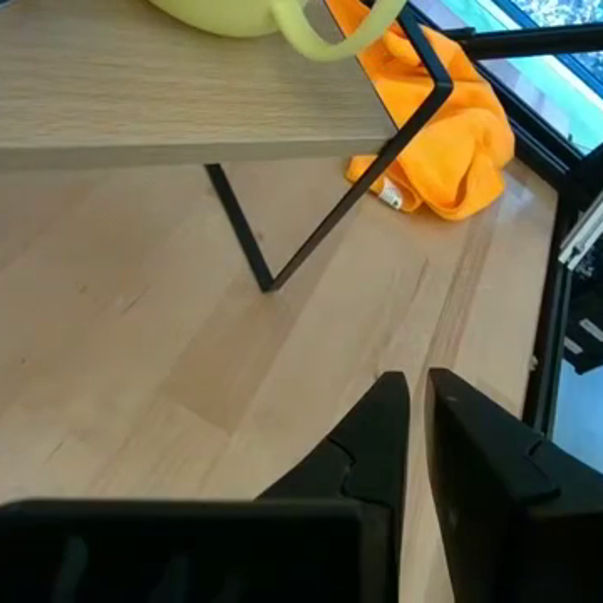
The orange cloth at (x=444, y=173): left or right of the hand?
right
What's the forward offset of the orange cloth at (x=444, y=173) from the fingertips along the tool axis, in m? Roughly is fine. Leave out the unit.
0.37
